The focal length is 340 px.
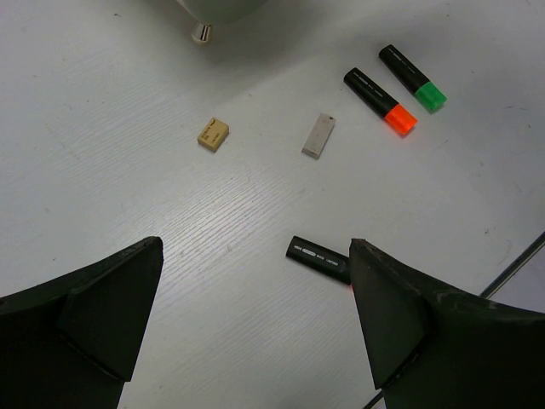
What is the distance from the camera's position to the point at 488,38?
0.48 m

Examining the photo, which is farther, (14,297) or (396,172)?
(396,172)

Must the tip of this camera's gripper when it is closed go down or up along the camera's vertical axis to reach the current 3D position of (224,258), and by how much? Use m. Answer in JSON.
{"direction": "down", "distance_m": 0.036}

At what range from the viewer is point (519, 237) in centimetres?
39.3

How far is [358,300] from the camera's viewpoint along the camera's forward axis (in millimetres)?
134

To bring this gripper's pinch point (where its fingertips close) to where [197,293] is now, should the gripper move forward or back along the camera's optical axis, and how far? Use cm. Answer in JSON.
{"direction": "forward", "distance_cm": 18.4}

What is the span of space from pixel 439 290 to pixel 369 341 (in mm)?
44

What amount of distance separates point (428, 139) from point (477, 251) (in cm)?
14.7

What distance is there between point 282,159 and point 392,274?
0.977ft

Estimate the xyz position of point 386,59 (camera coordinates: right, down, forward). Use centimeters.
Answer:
(15.9, -19.6, 43.8)

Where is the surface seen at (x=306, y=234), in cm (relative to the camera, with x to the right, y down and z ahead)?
(4.4, 2.9, 36.4)

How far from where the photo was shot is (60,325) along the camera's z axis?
0.08m

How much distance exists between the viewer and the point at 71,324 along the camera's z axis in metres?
0.08

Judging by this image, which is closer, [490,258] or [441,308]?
[441,308]

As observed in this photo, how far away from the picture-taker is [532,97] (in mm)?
456

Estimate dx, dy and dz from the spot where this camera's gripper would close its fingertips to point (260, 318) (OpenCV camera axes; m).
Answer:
(-0.001, 0.094, 0.185)

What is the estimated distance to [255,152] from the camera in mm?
385

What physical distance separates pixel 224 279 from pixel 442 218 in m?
0.26

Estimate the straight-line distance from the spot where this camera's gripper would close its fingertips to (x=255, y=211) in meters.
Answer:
0.22

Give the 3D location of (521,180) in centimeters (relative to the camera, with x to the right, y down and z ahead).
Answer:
(32.2, -3.5, 41.6)

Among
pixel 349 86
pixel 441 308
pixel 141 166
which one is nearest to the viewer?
pixel 441 308

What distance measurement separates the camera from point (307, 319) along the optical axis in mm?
339

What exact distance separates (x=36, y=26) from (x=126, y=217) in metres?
0.27

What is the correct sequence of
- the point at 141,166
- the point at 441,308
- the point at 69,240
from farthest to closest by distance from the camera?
the point at 141,166 → the point at 69,240 → the point at 441,308

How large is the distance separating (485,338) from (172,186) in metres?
0.34

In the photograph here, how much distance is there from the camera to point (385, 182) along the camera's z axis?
39.3 cm
